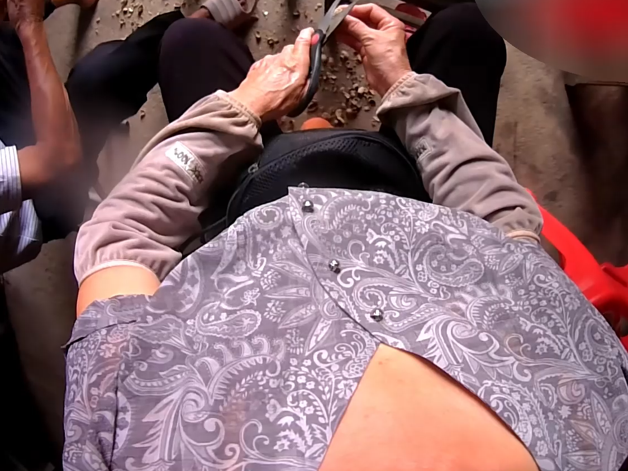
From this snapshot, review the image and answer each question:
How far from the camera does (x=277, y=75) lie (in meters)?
0.380

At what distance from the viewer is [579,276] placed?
52.8 cm

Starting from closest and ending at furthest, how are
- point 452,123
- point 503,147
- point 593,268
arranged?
point 452,123, point 593,268, point 503,147

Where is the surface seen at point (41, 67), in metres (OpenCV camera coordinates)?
(-0.432, -0.246, 0.364)

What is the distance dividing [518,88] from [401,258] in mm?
819

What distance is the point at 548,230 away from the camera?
66.5 cm

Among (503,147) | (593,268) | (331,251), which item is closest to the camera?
(331,251)

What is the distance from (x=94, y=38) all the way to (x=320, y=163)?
93.2 cm

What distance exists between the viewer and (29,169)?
14.15 inches

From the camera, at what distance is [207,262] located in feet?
0.792

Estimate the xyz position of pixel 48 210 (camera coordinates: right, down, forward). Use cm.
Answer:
(-53.5, -3.2, 54.1)

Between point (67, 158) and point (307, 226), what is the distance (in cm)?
41.6

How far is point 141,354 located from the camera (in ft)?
0.602

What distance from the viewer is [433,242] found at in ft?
0.853

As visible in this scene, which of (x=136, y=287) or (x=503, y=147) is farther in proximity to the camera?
(x=503, y=147)

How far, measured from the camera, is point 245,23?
2.428 ft

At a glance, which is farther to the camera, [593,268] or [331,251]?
[593,268]

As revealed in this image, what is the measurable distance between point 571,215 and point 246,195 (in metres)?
0.998

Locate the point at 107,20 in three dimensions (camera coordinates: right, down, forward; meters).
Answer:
(-0.628, -0.618, 0.741)

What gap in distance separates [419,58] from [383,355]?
1.184 feet

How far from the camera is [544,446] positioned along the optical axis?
130 mm

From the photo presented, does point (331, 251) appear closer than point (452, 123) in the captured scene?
Yes

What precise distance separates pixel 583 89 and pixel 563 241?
49.6 centimetres
